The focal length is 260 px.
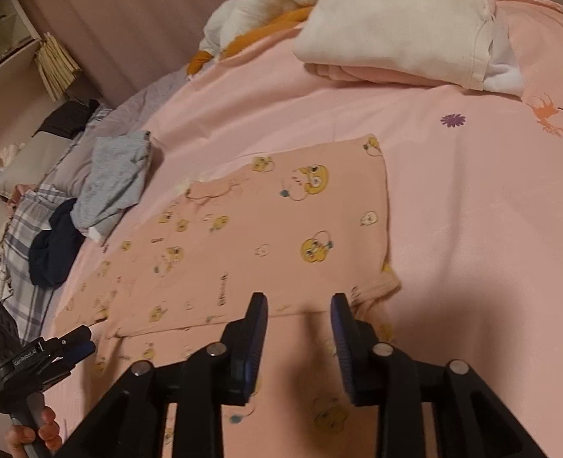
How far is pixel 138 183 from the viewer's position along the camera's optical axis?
47.6cm

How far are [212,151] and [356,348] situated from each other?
1.289 ft

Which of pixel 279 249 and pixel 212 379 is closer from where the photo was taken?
pixel 212 379

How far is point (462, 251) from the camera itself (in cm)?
13.0

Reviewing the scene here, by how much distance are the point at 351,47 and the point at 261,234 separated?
9.73 inches

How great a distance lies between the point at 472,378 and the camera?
0.051 metres

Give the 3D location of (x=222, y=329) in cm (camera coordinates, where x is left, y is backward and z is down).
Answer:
(4.7, -18.6, 7.7)

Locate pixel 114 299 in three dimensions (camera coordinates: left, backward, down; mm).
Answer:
(238, -298, 97)

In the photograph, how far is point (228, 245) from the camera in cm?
23.9

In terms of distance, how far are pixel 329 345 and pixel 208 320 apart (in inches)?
4.15

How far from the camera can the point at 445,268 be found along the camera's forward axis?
13.1 cm

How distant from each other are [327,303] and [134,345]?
0.717ft

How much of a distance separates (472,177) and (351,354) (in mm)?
164

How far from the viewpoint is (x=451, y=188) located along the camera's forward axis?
0.157 m

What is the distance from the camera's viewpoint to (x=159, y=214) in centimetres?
36.5

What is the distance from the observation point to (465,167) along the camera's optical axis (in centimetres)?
15.8

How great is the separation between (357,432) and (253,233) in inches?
7.06

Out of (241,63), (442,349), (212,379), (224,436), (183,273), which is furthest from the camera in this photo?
(241,63)

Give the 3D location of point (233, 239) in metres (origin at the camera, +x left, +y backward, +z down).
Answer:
(0.046, -0.240, 0.010)

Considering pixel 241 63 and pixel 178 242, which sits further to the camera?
pixel 241 63

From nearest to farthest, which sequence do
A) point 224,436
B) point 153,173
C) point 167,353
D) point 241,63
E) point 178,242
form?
point 224,436
point 167,353
point 178,242
point 241,63
point 153,173

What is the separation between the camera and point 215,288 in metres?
0.214

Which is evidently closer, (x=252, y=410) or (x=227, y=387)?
(x=227, y=387)
